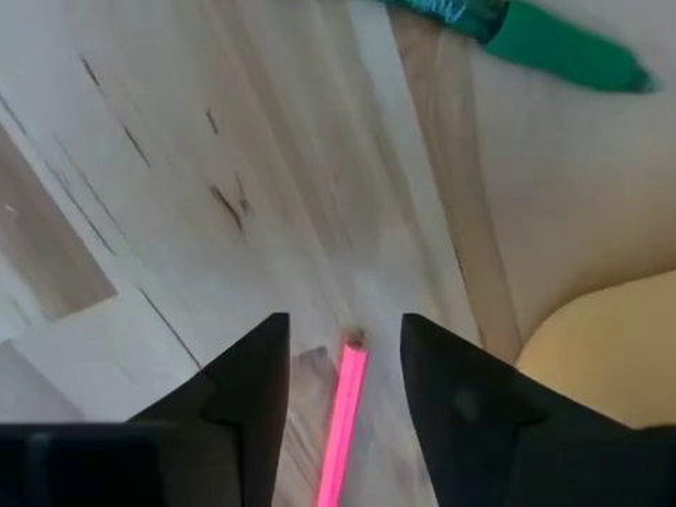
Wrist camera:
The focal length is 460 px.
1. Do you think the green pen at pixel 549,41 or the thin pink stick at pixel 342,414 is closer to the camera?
the green pen
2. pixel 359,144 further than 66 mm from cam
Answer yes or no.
yes
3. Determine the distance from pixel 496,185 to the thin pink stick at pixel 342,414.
84 mm
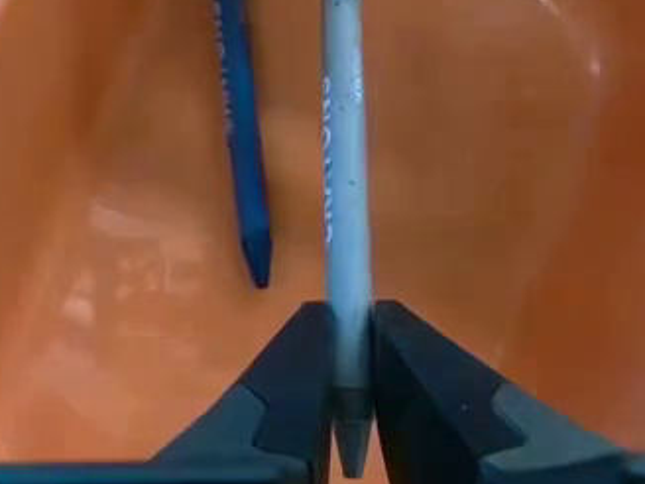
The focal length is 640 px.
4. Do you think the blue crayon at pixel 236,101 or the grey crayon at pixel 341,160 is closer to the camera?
the grey crayon
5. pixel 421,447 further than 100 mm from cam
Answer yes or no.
no
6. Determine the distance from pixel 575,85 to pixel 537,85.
10 mm
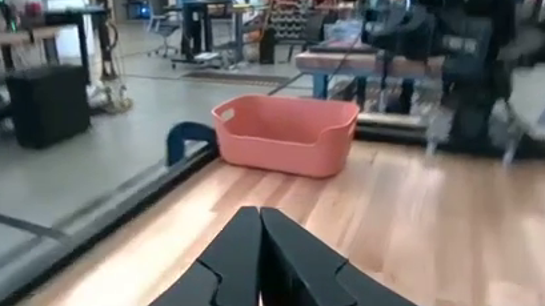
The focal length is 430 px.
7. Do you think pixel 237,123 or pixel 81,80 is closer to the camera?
pixel 237,123
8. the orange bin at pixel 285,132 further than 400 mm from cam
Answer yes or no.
yes
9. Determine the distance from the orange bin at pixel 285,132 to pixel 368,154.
137 mm
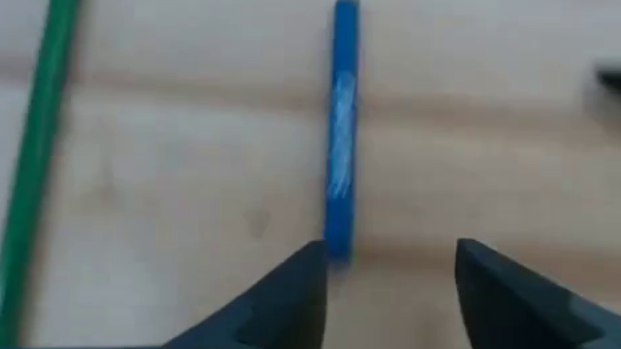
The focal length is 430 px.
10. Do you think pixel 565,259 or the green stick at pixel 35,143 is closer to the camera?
pixel 565,259
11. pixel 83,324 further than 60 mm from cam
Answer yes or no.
yes
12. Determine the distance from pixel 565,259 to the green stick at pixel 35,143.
161 mm
